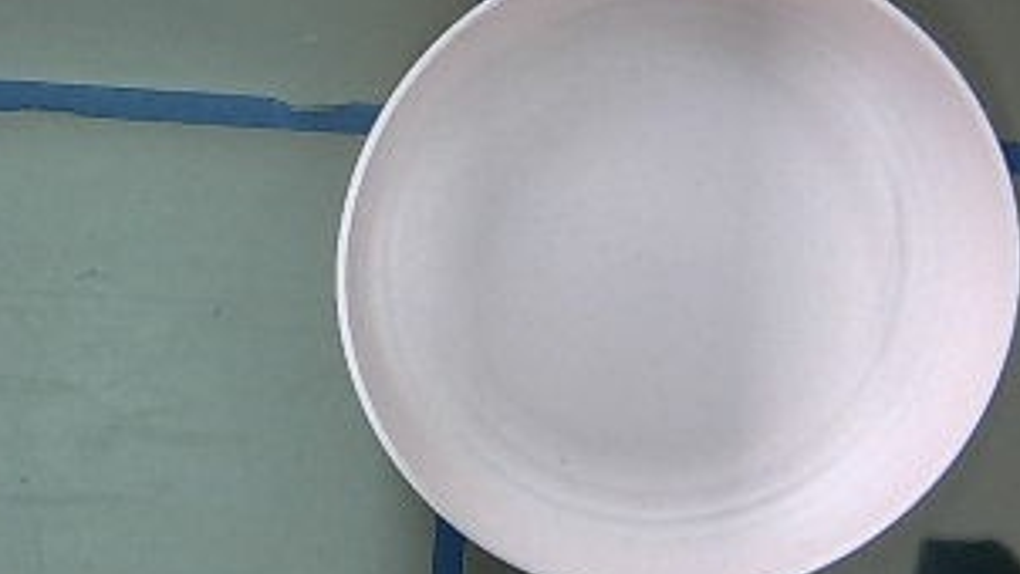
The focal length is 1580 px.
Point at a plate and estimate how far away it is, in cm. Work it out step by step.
Pixel: (677, 254)
Edges: (339, 268), (1018, 268)
Apparent span = 1018 - 339 = 679 px
Real span ≈ 19.4 cm
Distance = focal length * real span / apparent span = 1580 * 19.4 / 679 = 45.1 cm
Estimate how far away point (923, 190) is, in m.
0.46
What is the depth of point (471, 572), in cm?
49.9
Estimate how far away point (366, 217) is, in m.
0.46
